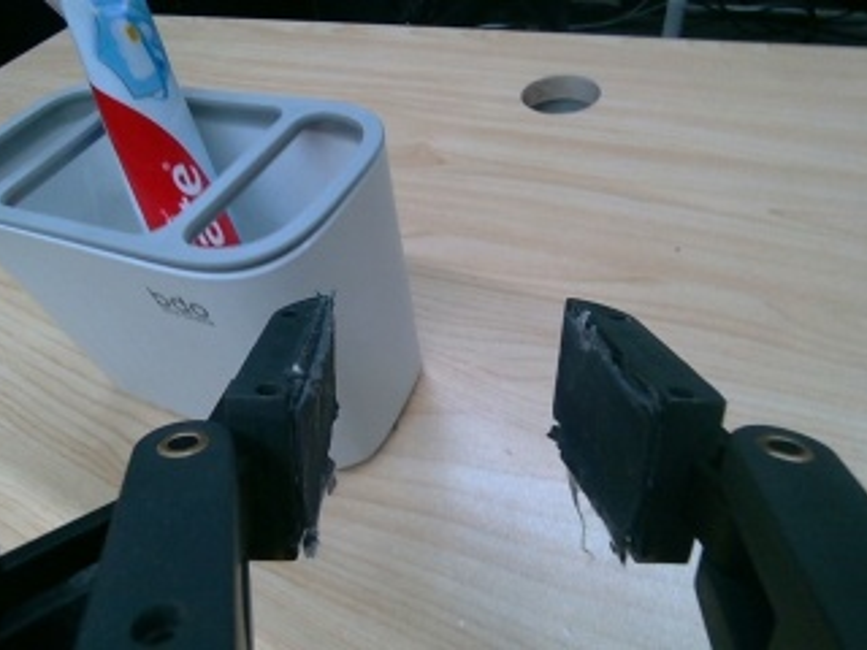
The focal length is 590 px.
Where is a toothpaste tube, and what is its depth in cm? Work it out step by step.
Position in the image: (150, 128)
Edges: (102, 116), (177, 85)
Size in pixels = sqrt((177 - 102)^2 + (116 - 85)^2) = 81 px
True size ≈ 2.5 cm
Distance = focal length * true size / size in pixels = 590 * 2.5 / 81 = 18.2 cm
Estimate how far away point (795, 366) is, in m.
0.225
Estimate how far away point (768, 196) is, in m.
0.287
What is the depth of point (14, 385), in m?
0.286
